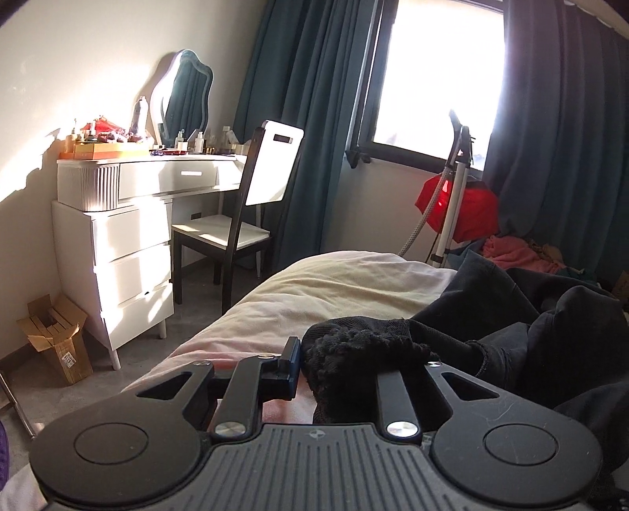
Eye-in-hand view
Could you tell me how far apart point (539, 190) and point (272, 236) really are in centimetres? Tell me briefly.
The distance is about 146.8 cm.
What's the depth of point (79, 187) in this frame in centimetres? Tell me briefly.
The camera is 67.5 cm from point (79, 187).
I'd like the distance from the camera to the white dresser seen at (130, 236). (in centimetres) Tell me briefly. Don't guess: give "n/a" if it isn't shown.
The white dresser seen at (130, 236) sits about 86.0 cm away.
